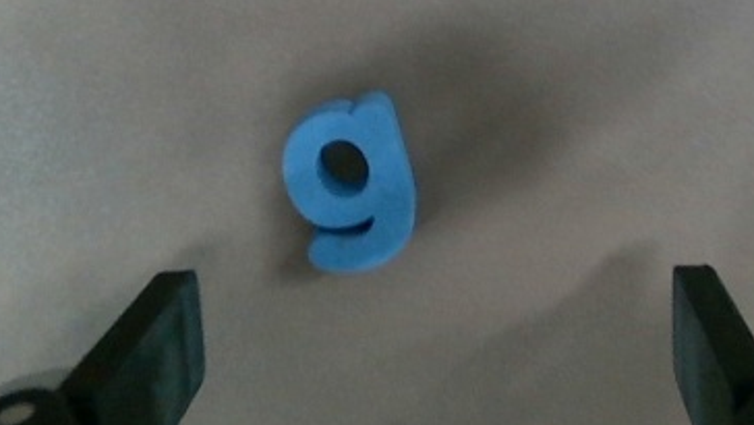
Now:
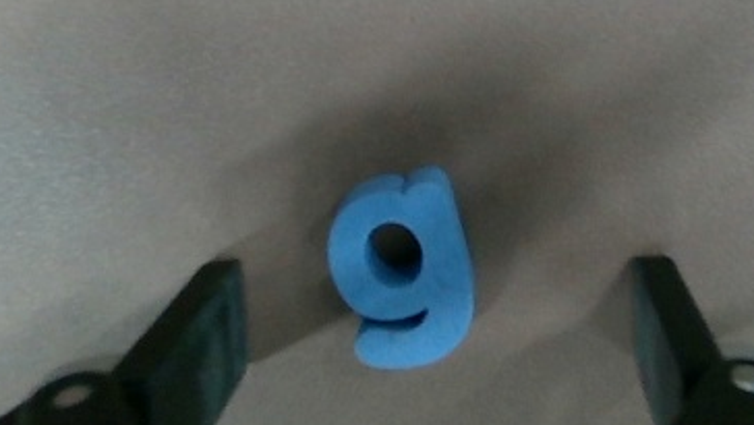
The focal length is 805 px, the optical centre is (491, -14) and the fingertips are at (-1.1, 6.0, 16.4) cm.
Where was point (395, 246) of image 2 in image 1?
[344, 162]
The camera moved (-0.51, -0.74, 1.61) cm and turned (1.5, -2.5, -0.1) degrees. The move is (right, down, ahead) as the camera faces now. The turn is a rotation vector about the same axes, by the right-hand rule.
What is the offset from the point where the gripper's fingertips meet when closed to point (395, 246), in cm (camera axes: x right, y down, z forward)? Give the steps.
Match in image 1: (344, 162)
Lens distortion: small
Corrected for the turn = (344, 162) rotated by (-1.5, 2.5, 0.1) degrees = (379, 183)
Shift in y = 183 - 246 = -63 px
Pixels from centre = 183 - (-14) = 197 px
Depth = (focal length * move down - pixels from centre * move ahead) / shift = (805 * (-0.74) - 197 * 1.61) / (-63) = (-595.7 - 317.17) / (-63) = -912.87 / (-63) = 14.5 cm
Right of the camera = (x - centre x) * depth / focal length = (395 - 491) * 14.5 / 805 = -1.7 cm
Down from the camera = (y - centre y) * depth / focal length = (246 - (-14)) * 14.5 / 805 = 4.7 cm
Offset = (right, down, depth) - fingertips = (-1.7, 4.7, 14.5) - (-1.1, 6.0, 16.4) = (-0.6, -1.3, -1.9) cm
Would the fingertips close on that exact spot? maybe
